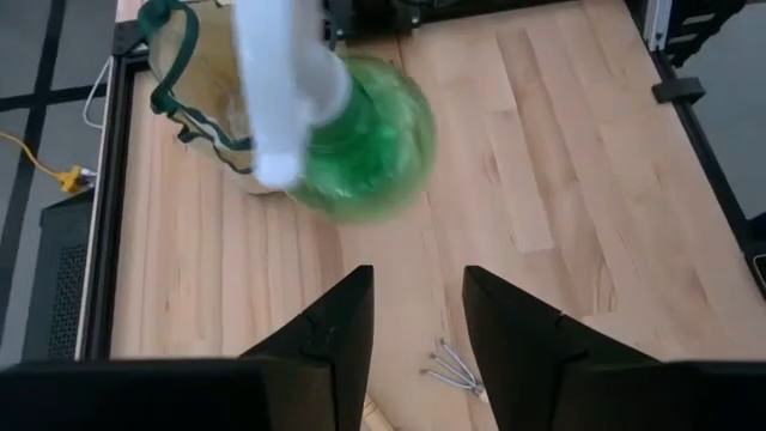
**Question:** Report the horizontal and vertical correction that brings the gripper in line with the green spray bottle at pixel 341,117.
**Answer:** left by 1.1 inches, then up by 1.6 inches

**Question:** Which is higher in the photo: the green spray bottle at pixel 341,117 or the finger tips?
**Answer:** the green spray bottle at pixel 341,117

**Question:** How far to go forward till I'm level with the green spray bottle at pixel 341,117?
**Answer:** 2.1 inches

